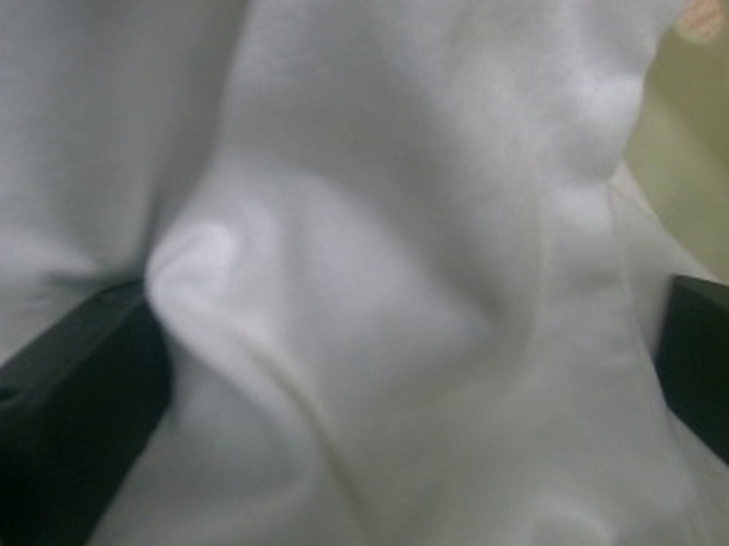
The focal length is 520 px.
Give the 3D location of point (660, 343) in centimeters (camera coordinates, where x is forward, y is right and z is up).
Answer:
(9.2, 5.2, -1.2)

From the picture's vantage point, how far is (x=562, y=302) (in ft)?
0.303

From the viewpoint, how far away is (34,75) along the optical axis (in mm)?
83

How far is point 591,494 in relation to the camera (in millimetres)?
94

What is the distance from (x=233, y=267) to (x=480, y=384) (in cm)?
4.8

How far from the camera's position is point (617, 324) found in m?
0.092

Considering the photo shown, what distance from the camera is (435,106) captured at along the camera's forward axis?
8.3cm

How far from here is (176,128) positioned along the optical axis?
88mm

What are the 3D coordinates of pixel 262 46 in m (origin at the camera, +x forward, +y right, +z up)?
(0.082, -0.016, 0.036)

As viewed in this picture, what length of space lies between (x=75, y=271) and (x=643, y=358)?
10.1 cm

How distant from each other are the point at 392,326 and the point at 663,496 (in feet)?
0.185

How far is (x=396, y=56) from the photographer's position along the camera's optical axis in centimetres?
8.1

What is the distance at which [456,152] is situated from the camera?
85 mm

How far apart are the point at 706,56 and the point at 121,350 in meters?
0.108

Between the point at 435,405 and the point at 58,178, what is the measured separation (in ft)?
0.251

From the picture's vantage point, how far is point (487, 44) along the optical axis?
84mm

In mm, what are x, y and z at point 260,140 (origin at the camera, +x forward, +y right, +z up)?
(87, -18, 22)

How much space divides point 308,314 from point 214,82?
42 millimetres
